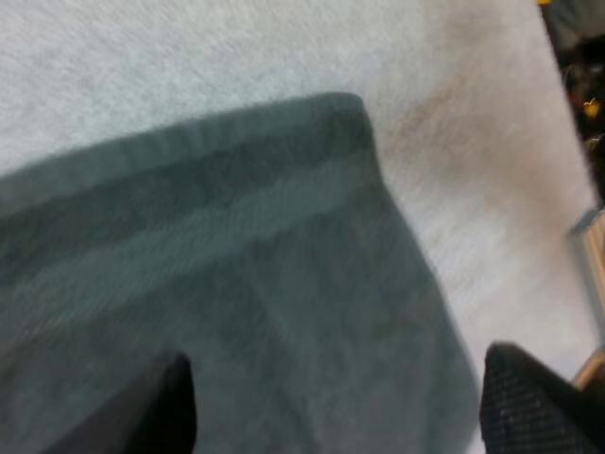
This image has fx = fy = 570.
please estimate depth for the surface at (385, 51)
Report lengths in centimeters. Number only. 40.8
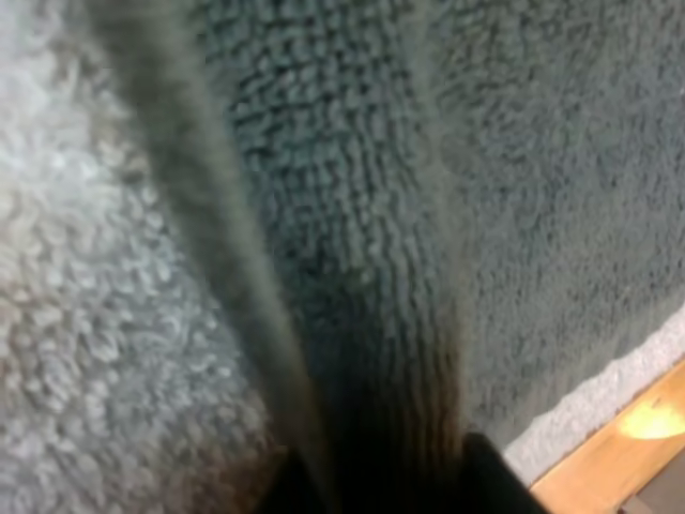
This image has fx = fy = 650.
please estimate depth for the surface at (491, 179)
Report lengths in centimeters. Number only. 10.6
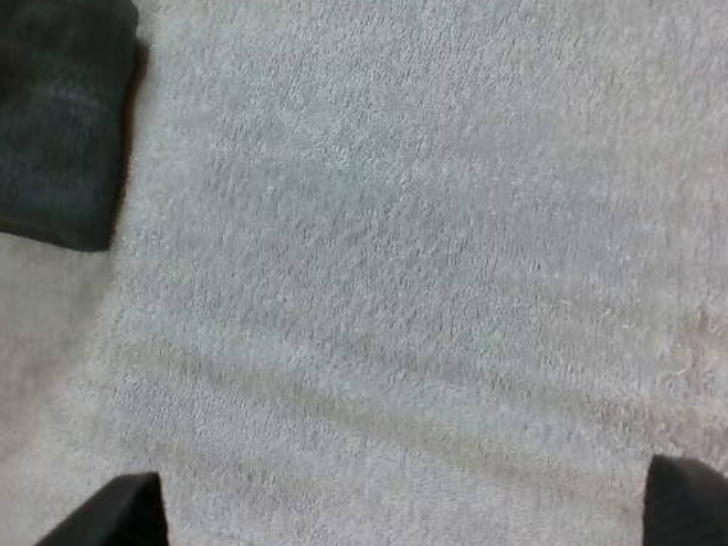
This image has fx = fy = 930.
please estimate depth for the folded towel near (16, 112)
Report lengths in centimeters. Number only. 49.1
